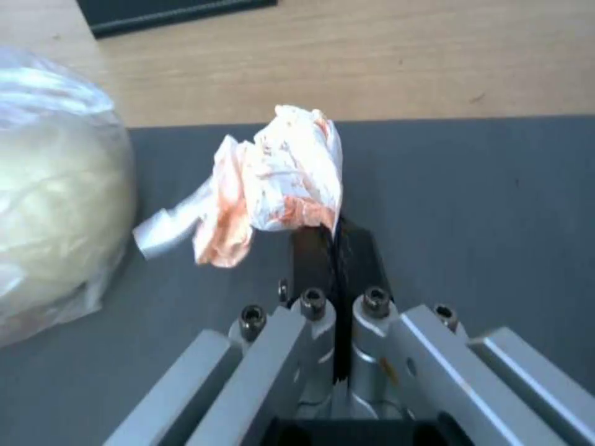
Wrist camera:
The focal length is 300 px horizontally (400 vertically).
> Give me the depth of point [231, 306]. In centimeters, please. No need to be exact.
15 centimeters.
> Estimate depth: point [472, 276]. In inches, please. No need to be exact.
Approximately 5 inches.
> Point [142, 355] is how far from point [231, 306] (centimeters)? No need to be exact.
Just about 4 centimeters.
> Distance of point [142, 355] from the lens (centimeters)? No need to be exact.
About 14 centimeters from the camera.
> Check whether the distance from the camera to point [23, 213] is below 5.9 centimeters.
no
